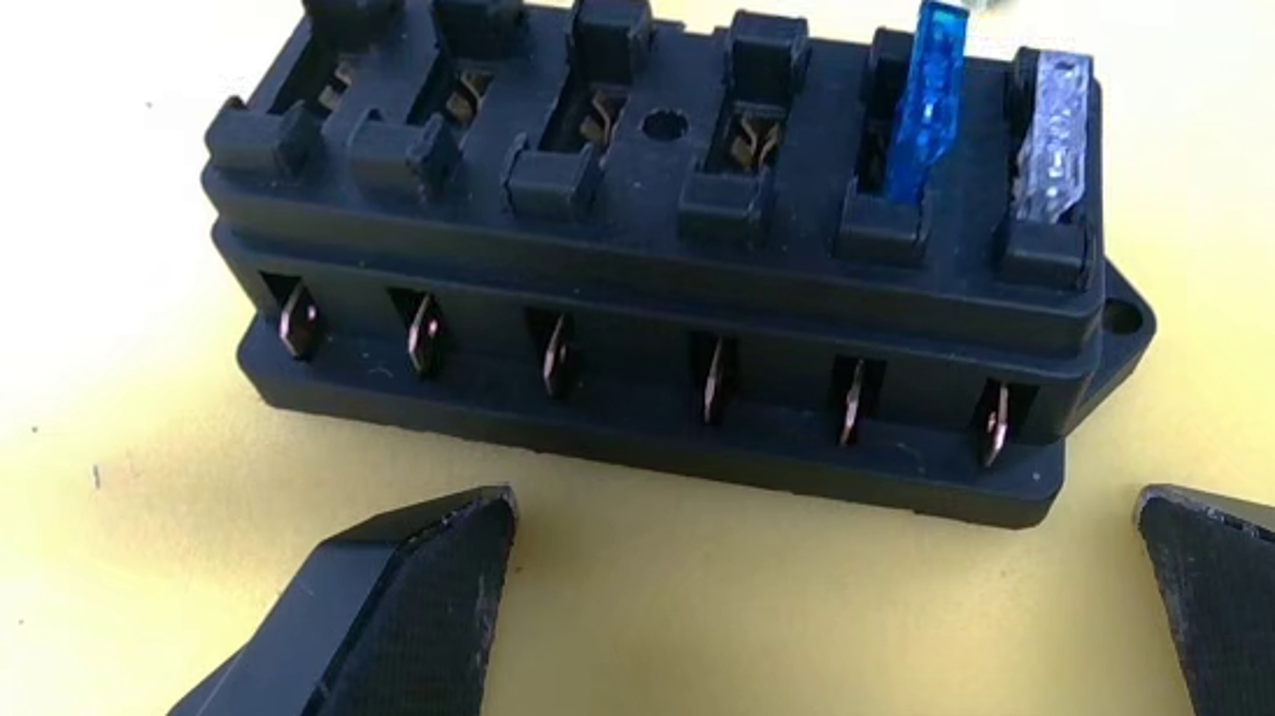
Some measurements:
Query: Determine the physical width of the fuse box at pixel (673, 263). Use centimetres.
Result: 4.7 cm.
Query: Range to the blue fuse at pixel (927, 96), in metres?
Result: 0.086 m.
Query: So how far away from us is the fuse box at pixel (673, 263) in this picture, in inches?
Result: 3.3 in.
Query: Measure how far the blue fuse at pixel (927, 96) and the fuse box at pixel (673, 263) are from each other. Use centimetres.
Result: 2.9 cm.
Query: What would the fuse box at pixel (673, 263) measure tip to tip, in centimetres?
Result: 10.2 cm.
